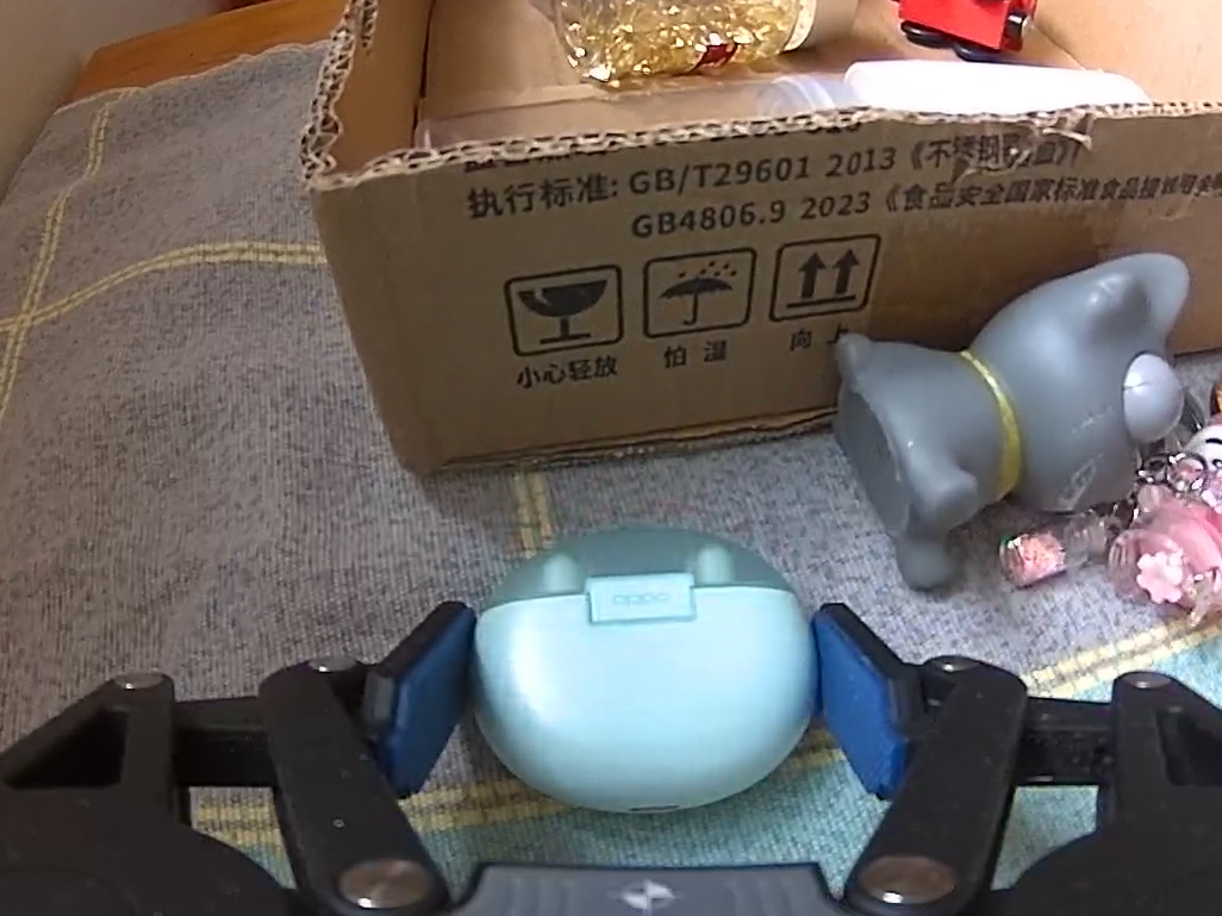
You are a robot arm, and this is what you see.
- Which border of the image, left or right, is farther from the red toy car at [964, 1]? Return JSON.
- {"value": "left"}
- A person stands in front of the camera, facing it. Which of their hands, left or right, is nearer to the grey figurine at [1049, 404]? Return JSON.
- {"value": "left"}
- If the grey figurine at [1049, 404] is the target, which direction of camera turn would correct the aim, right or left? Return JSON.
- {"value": "right"}
